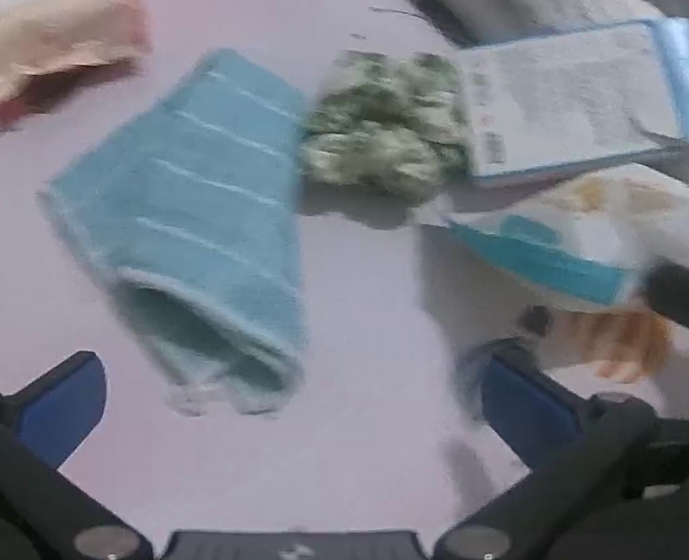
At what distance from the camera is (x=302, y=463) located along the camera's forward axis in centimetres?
26.9

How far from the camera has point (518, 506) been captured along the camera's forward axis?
2.89 inches

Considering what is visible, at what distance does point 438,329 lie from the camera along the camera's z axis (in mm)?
294

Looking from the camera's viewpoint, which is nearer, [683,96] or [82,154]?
[683,96]

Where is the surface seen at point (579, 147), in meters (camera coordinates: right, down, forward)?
(0.112, -0.060, 0.284)

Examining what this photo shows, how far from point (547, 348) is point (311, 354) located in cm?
11.0

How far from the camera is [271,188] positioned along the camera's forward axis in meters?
0.29

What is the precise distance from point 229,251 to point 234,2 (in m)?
0.19

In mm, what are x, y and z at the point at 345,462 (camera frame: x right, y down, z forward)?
(1, 79, 270)

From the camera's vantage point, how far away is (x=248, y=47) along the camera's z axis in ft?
1.17

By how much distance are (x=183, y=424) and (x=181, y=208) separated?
0.10 metres

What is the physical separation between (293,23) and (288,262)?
6.62 inches

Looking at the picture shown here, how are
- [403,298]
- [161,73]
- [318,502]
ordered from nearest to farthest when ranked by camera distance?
[318,502] < [403,298] < [161,73]

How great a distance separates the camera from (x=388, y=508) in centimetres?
26.3

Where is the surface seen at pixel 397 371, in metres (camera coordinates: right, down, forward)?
(0.024, 0.042, 0.287)

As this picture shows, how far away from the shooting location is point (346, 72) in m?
0.31

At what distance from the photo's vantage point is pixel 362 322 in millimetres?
295

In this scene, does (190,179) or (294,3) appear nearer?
(190,179)

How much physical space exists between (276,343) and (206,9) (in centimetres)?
23.0

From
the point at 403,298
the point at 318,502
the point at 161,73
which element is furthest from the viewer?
the point at 161,73

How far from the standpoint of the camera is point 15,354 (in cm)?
28.4

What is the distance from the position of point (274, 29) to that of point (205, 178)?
0.413 ft

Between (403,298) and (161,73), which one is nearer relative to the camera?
(403,298)
